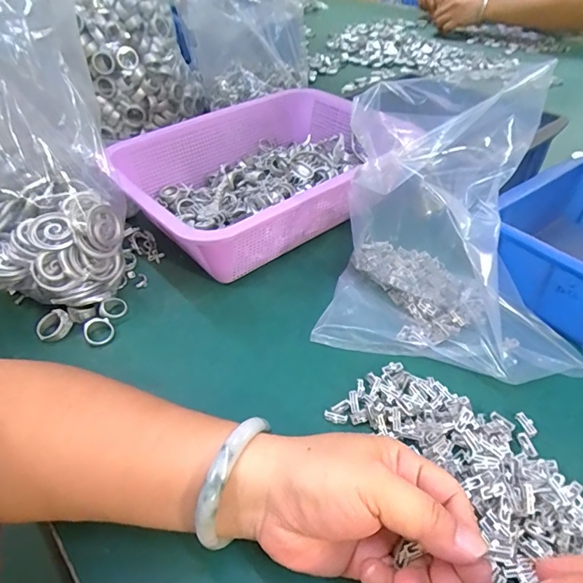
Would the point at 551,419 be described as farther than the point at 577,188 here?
No

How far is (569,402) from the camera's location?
31.9cm

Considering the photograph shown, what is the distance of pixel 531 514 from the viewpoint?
0.827ft

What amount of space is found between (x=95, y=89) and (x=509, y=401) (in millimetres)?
556

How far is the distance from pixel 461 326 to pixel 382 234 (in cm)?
12.0

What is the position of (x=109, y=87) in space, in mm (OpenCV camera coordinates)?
(-219, -246, 534)

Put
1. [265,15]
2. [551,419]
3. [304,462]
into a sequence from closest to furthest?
[304,462]
[551,419]
[265,15]

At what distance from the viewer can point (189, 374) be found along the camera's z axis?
349mm

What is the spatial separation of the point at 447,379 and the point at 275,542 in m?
0.19

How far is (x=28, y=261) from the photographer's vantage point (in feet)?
1.21

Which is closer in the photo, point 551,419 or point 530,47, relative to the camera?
point 551,419

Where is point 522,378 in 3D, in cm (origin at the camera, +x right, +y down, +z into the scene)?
(17.0, 6.4, 32.8)

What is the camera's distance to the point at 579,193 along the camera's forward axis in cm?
45.8

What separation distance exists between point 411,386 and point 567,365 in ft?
0.41

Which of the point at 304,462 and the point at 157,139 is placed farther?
the point at 157,139

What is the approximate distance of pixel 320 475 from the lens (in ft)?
0.67

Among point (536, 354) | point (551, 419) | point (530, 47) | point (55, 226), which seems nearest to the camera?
point (551, 419)

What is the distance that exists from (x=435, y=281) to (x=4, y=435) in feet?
1.09

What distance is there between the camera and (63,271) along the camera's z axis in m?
0.37

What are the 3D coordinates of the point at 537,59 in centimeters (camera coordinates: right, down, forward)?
(46.7, -44.2, 84.5)

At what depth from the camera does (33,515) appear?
0.819 ft

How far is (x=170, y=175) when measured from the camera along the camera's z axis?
20.43 inches

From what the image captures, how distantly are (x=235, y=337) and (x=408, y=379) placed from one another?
0.14m
